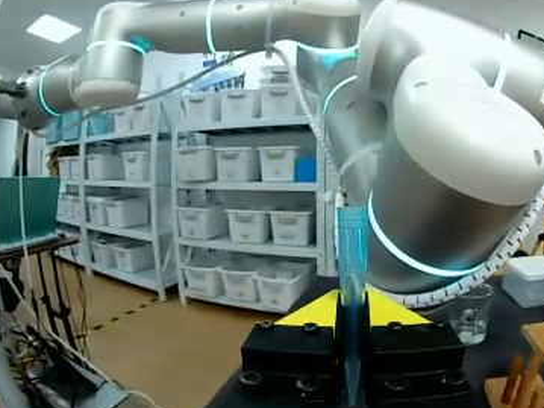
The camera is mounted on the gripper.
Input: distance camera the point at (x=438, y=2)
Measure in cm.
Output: I'd estimate 196.1 cm.
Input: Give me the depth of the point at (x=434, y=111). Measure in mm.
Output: The camera is 141 mm from the point at (x=434, y=111).
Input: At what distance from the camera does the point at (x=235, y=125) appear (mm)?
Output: Roughly 2166 mm.
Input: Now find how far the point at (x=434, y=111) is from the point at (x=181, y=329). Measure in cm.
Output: 219.6 cm
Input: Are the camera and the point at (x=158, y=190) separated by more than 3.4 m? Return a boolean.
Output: false
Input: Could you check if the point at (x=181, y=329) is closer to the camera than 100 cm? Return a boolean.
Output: false
